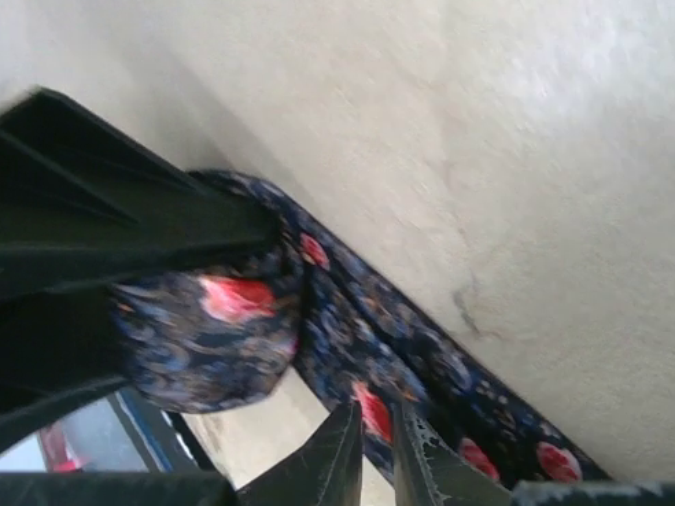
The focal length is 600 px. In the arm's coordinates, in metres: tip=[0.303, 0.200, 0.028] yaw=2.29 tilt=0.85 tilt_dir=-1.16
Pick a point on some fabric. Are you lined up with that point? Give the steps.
Fabric: pixel (297, 307)
Where the gripper would land, going straight down: (426, 378)
Error right in the picture ≈ -0.049 m
Error up in the picture ≈ 0.002 m
Picture right, in the arm's axes = (cos(yaw), sin(yaw)) = (cos(2.29), sin(2.29)) = (-0.659, 0.752)
Picture up, in the arm's axes = (-sin(yaw), cos(yaw)) = (-0.752, -0.659)
Move = error right * picture right + error up * picture up = -0.049 * (-0.659, 0.752) + 0.002 * (-0.752, -0.659) = (0.031, -0.038) m
New position = tip + move = (0.303, 0.200) + (0.031, -0.038) = (0.334, 0.162) m
Length of the move = sqrt(0.031^2 + (-0.038)^2) = 0.049 m
Lined up (within 0.02 m)? 0.049 >= 0.02, so no
